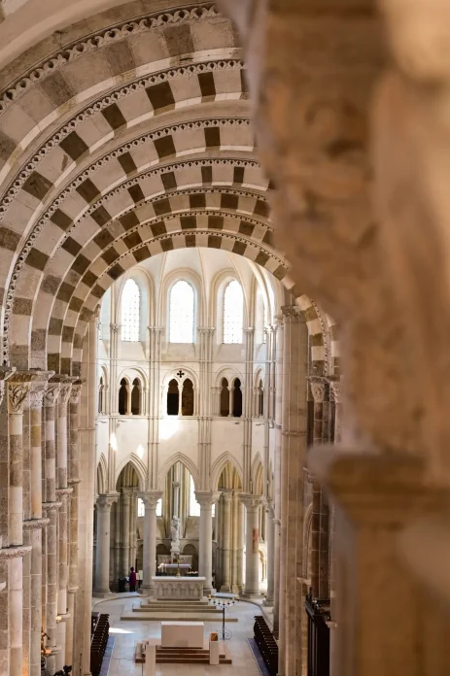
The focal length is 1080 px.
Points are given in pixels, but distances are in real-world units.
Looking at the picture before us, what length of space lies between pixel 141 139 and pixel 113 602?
21.6m

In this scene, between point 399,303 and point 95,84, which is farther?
point 95,84

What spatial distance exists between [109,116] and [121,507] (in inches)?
1043

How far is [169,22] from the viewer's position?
1036cm

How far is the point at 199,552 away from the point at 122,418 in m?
5.22

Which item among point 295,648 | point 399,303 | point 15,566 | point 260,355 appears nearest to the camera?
point 399,303

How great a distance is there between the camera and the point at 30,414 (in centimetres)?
1571

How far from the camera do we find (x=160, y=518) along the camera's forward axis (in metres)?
38.7

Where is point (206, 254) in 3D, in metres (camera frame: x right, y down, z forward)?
(-0.61, -2.76, 35.65)

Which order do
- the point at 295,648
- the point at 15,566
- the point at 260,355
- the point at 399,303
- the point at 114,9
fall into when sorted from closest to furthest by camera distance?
1. the point at 399,303
2. the point at 114,9
3. the point at 15,566
4. the point at 295,648
5. the point at 260,355

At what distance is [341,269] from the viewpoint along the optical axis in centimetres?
234

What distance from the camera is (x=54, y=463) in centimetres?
1839

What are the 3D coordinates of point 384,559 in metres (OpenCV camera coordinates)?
(0.34, 0.48, 2.36)

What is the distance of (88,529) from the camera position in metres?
24.6

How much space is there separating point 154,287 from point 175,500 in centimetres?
789

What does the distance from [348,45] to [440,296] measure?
0.82 meters

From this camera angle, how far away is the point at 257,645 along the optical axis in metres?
27.8

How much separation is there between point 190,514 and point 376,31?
37.0m

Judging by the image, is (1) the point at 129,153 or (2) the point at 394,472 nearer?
(2) the point at 394,472

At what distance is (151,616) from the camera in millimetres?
31222

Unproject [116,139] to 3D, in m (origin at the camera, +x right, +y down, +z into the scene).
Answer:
(-1.45, -2.65, 14.24)

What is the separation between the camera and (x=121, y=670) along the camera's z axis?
2555cm

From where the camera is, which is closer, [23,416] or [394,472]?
[394,472]
